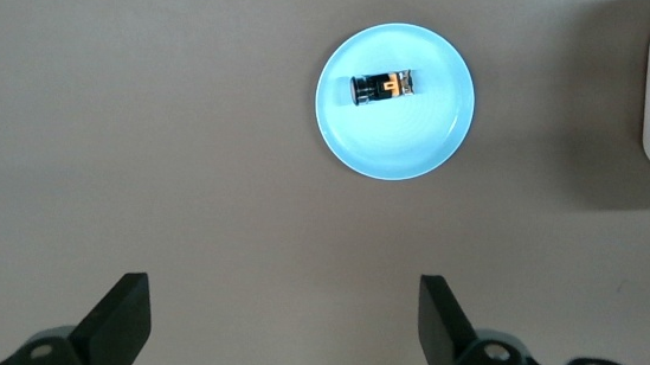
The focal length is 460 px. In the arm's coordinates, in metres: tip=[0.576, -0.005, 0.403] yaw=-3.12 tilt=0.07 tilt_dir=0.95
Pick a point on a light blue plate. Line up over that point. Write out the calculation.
Light blue plate: at (397, 139)
Where the gripper would land: (318, 130)
Gap right in the picture ≈ 0.097 m
Gap up in the picture ≈ -0.012 m
Picture right, in the arm's axes = (cos(yaw), sin(yaw)) = (cos(-3.12), sin(-3.12)) = (-1.000, -0.022)
Picture up, in the arm's axes = (-sin(yaw), cos(yaw)) = (0.022, -1.000)
Move = gap right * picture right + gap up * picture up = 0.097 * (-1.000, -0.022) + (-0.012) * (0.022, -1.000) = (-0.097, 0.010) m
New position = tip + move = (0.576, -0.005) + (-0.097, 0.010) = (0.479, 0.005) m
Length of the move = sqrt((-0.097)^2 + 0.010^2) = 0.098 m
Lined up already (within 0.02 m)? 0.098 >= 0.02, so no
